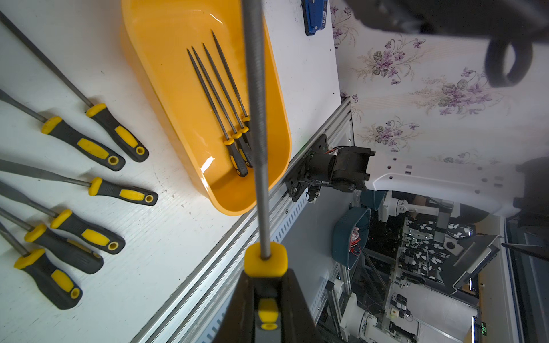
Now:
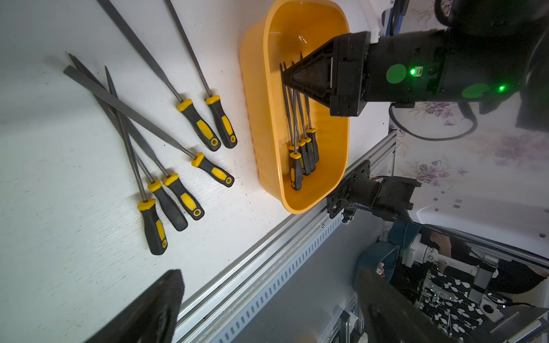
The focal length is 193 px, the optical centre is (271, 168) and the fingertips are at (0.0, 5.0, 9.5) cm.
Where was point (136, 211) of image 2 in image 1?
[16, 270]
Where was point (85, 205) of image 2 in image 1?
out of view
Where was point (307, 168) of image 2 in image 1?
[251, 160]
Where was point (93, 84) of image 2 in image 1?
out of view
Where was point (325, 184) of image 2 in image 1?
[271, 172]
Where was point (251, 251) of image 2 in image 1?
[205, 263]
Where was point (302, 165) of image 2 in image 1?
[245, 158]
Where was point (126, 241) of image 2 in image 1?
[17, 306]
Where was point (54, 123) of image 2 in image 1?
out of view
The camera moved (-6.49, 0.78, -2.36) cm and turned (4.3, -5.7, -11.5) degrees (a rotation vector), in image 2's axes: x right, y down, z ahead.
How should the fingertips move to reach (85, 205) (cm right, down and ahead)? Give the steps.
In image 1: out of view, so can't triangulate
Estimated depth ≈ 17.2 cm
Right of the camera ≈ -16.7 cm
Down from the camera ≈ 3.1 cm
Offset = (right, down, depth) − fingertips = (-16.7, 3.1, 17.2) − (0.0, 5.0, 9.5) = (-16.7, -1.9, 7.7) cm
Is that point where the fingertips would close? no
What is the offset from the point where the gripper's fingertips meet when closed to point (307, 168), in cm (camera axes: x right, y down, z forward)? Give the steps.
In image 1: (251, 160)
Lens distortion: small
With the camera's turn undone = (251, 160) rotated by (-4.3, 5.7, 11.5) degrees = (271, 173)
Shift in x = 271 − 307 = -36 px
Pixels from centre = 271 − 271 = 0 px
Depth = (focal length × move right − pixels from centre × move ahead) ÷ shift = (193 × (-6.49) − 0 × (-2.36)) ÷ (-36) = (-1252.57 − 0) ÷ (-36) = -1252.57 ÷ (-36) = 34.8 cm
Right of the camera = (x − centre x) × depth ÷ focal length = (307 − 271) × 34.8 ÷ 193 = 6.5 cm
Down from the camera = (y − centre y) × depth ÷ focal length = (168 − 168) × 34.8 ÷ 193 = 0.0 cm
Offset = (right, down, depth) − fingertips = (6.5, 0.0, 34.8) − (0.0, 5.0, 9.5) = (6.5, -5.0, 25.3) cm
Is that point where the fingertips would close? no
